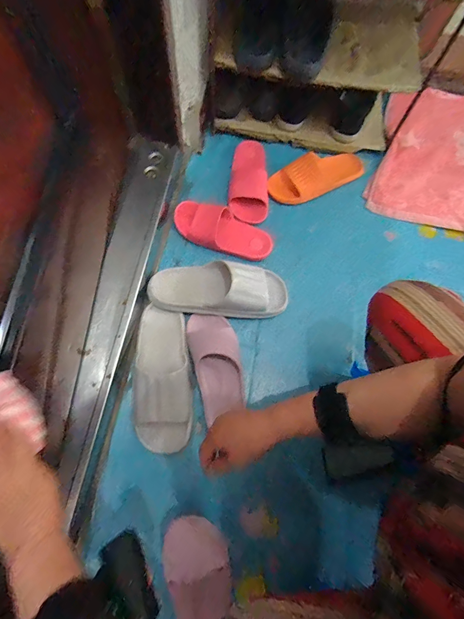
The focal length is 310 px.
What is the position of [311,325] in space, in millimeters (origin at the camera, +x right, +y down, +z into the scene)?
(168, 32, 670)

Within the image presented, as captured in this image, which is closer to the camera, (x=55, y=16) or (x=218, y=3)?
(x=55, y=16)

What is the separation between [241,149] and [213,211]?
174mm

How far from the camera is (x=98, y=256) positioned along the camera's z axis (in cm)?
65.4

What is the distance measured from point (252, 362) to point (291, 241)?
11.85 inches

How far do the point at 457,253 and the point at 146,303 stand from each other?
2.479 feet

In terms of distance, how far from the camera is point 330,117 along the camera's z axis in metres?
0.761

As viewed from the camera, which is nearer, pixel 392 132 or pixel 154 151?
pixel 154 151

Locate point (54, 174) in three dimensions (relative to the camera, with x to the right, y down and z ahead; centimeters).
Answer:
(-34.7, -26.4, 57.8)

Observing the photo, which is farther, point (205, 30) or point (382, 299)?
point (205, 30)

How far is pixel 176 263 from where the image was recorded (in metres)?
0.707

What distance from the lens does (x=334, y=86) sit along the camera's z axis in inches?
27.24

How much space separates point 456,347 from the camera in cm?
35.9

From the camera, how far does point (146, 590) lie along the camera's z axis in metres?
0.301

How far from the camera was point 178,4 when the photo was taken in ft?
1.584

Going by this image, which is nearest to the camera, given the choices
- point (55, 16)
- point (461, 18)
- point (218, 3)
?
point (55, 16)

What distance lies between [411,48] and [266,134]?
0.339m

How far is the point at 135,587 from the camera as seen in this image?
0.981 ft

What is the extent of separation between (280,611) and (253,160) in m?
0.747

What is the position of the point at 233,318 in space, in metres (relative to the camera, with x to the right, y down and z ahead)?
(0.002, 0.017, 0.652)

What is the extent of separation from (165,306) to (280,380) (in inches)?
11.01

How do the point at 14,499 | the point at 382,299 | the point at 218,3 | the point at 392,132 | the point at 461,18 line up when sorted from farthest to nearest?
the point at 392,132 > the point at 461,18 > the point at 218,3 > the point at 382,299 > the point at 14,499

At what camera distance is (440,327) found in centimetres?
36.7
